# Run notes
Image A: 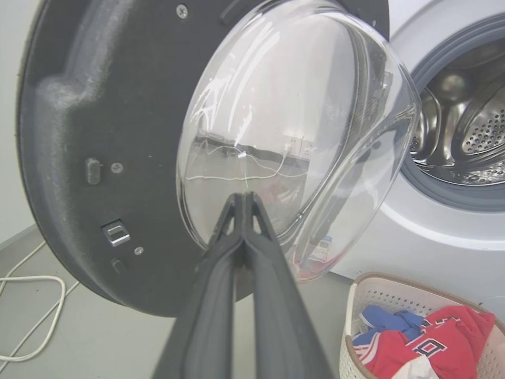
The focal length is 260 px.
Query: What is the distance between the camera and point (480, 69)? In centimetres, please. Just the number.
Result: 66.5
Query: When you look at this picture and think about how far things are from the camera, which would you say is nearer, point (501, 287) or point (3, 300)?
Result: point (501, 287)
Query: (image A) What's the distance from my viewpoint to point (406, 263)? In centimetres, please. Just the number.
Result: 61.0
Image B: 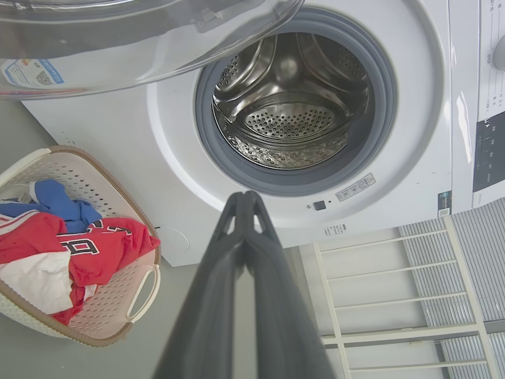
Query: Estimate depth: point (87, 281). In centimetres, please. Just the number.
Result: 44.8
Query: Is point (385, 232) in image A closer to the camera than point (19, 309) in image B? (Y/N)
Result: N.
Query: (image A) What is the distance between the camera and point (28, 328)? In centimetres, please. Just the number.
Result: 59.6
